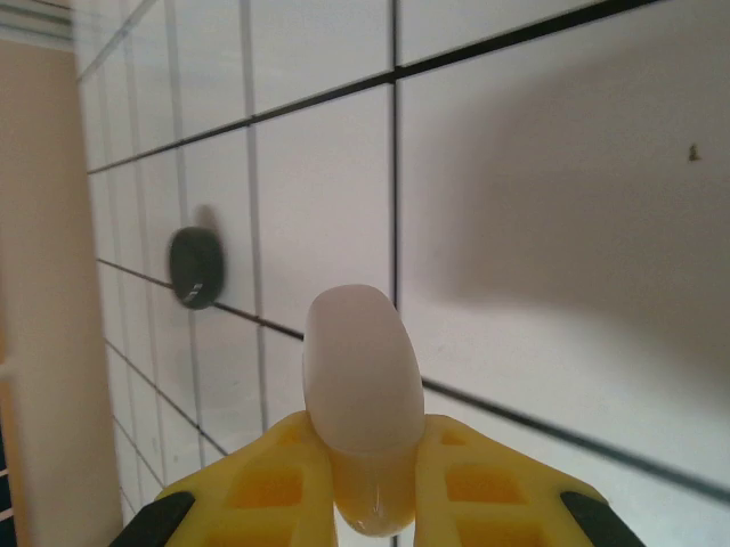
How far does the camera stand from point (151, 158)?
0.341m

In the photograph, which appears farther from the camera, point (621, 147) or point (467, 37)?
point (467, 37)

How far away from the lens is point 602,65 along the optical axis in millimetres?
98

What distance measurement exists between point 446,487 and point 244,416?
219mm

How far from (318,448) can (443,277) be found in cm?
7.5

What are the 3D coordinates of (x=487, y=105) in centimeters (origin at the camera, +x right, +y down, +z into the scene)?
(3.3, -4.6, 12.0)

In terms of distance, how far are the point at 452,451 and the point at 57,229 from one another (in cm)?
64.8

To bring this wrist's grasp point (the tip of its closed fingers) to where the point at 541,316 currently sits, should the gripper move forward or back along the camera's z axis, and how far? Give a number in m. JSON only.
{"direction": "forward", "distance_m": 0.023}

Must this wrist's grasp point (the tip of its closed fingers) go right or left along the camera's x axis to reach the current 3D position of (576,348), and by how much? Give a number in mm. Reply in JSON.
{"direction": "right", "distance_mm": 50}

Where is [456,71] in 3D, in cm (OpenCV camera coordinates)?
(2.6, -5.8, 12.6)

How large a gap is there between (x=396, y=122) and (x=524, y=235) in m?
0.058

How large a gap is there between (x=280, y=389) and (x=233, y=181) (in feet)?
0.365

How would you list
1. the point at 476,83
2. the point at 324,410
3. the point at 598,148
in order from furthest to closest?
1. the point at 476,83
2. the point at 598,148
3. the point at 324,410

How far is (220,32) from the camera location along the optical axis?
23.2 cm

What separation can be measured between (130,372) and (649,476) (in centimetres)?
48.8

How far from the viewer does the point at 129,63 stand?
35.6cm

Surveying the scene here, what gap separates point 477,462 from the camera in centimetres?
7.1

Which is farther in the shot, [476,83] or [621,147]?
[476,83]

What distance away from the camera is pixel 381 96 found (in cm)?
15.0

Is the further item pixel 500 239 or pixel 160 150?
pixel 160 150

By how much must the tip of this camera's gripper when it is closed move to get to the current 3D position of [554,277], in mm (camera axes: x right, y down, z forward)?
(45, -35, 19)

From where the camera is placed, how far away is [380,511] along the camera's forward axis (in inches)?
3.09

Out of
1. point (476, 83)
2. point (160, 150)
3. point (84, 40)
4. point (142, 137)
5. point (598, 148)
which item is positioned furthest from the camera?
point (84, 40)

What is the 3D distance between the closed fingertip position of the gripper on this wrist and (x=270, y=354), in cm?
14.6

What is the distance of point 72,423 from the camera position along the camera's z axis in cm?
59.9

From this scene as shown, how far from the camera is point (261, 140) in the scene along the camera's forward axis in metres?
0.213

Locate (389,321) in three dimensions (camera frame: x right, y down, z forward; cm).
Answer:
(0.5, 0.9, 8.9)
